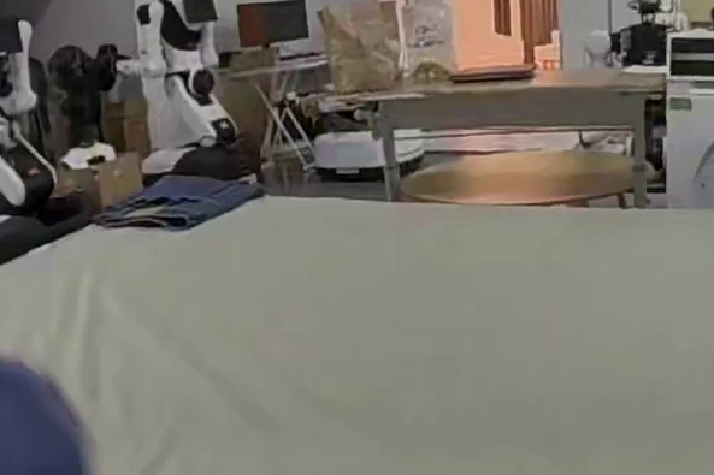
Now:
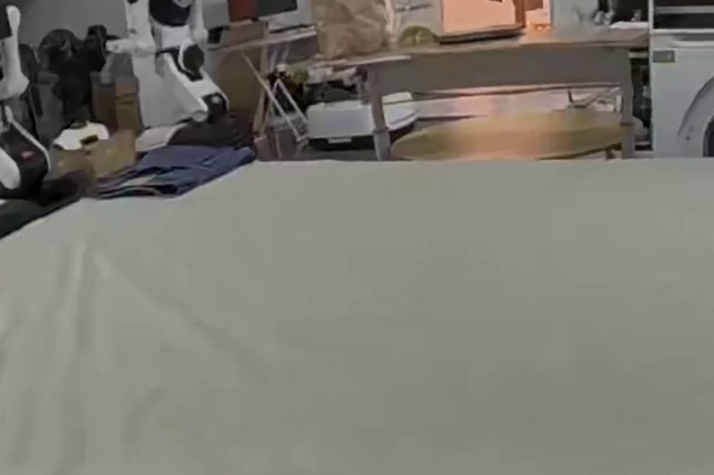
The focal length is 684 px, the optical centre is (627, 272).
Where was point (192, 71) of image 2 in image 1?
[201, 95]
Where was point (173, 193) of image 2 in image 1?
[182, 225]
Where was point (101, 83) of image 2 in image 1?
[110, 102]
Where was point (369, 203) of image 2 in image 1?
[383, 246]
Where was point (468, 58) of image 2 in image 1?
[482, 97]
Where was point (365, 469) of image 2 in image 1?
out of view
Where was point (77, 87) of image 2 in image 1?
[86, 105]
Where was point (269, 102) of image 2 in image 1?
[276, 130]
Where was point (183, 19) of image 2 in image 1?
[194, 43]
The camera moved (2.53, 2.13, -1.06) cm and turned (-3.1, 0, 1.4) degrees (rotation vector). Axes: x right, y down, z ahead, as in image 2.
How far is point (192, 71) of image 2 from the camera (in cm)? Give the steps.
In image 1: (201, 95)
Lens distortion: too large to triangulate
Depth by eye ≈ 336.9 cm
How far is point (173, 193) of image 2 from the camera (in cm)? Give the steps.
In image 1: (182, 225)
Lens distortion: too large to triangulate
Depth by eye ≈ 103.9 cm
